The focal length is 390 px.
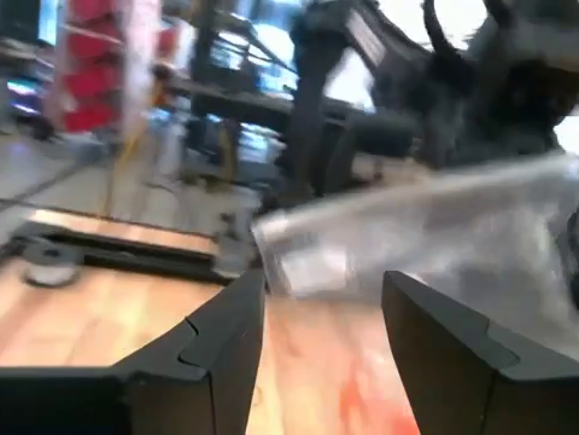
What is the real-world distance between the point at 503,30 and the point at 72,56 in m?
3.843

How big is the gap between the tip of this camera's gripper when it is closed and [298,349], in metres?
0.420

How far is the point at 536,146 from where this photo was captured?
0.696 feet

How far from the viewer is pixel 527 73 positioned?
198 mm

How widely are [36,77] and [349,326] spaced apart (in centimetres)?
402.9

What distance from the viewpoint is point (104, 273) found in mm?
560

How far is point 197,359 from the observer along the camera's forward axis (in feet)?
0.192

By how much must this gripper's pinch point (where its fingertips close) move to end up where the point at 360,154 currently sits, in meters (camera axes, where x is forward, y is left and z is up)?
(0.108, -0.029, 0.055)

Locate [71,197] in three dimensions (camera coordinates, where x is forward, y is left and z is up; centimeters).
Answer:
(283.1, 158.3, 14.4)

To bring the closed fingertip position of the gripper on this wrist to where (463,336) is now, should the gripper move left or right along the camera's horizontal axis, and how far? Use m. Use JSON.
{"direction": "right", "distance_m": 0.020}

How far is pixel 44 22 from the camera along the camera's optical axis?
3440 mm

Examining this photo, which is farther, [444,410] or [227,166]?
[227,166]

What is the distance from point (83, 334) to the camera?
0.433 m

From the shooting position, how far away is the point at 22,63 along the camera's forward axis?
11.458ft

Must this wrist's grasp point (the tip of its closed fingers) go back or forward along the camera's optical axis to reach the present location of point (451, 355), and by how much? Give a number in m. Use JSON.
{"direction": "back", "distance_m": 0.040}

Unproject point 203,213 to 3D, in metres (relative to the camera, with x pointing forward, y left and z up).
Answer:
(3.053, 0.672, 0.032)

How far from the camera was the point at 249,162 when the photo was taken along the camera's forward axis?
3.588 m

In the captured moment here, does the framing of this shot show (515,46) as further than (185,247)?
No

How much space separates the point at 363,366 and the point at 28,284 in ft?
1.447

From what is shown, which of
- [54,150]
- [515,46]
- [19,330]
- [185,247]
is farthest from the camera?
[54,150]

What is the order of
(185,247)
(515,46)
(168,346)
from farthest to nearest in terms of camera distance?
(185,247) → (515,46) → (168,346)

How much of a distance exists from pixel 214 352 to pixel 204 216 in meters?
3.001

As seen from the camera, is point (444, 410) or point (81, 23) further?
point (81, 23)

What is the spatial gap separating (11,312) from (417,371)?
1.636ft

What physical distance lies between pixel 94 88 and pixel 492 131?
3787 mm

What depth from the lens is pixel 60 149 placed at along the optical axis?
3.610m

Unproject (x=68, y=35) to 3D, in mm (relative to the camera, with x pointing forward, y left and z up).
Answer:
(3228, 1836, 1506)
